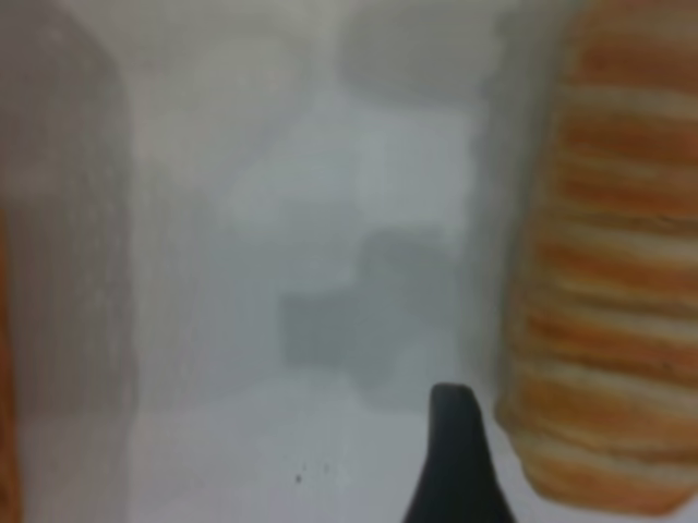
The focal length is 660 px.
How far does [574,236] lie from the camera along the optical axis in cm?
16.1

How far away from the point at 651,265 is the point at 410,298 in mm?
67

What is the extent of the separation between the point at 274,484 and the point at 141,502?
0.04 metres

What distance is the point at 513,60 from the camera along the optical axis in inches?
7.34

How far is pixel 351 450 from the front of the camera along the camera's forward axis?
0.678 ft

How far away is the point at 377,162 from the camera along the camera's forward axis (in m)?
0.19

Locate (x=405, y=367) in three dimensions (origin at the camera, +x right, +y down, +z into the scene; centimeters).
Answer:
(1.9, 3.1, 20.2)

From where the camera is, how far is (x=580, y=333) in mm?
162

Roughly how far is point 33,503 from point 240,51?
0.15 metres

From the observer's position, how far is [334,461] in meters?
0.21

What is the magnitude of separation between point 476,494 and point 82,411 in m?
0.15

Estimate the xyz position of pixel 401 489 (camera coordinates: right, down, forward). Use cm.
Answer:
(1.8, 7.0, 20.9)

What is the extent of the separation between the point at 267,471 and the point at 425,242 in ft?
0.28

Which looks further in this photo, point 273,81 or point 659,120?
point 273,81

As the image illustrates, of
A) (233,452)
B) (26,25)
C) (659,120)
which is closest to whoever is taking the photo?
(659,120)

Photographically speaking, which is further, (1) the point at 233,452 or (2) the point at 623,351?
(1) the point at 233,452

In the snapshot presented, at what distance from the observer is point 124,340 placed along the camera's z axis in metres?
0.20

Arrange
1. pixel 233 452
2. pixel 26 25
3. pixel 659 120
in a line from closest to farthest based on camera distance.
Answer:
pixel 659 120 → pixel 26 25 → pixel 233 452

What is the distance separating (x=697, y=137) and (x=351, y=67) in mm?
89

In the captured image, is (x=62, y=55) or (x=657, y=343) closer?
(x=657, y=343)

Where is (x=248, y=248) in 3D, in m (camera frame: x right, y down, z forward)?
(-0.028, -0.005, 0.195)

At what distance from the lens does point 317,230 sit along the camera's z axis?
0.19 meters

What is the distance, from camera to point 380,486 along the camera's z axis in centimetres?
20.9
